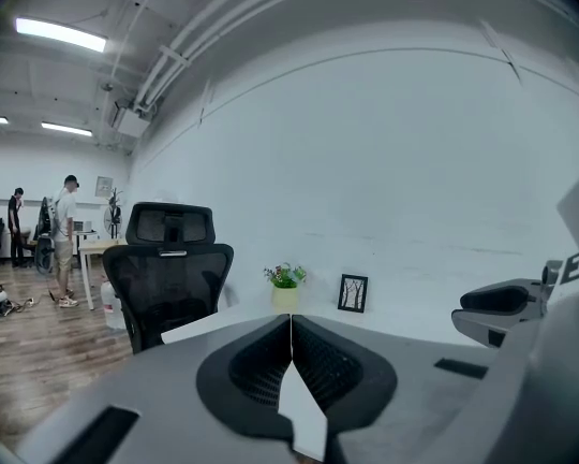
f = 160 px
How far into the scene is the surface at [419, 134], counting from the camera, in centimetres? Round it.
53 cm

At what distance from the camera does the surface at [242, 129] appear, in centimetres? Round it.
108 cm

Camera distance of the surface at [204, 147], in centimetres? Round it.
135 cm

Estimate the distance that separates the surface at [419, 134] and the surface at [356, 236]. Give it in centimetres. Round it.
55 cm

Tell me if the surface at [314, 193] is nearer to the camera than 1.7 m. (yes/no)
yes

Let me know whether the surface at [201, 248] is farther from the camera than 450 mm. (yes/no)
yes

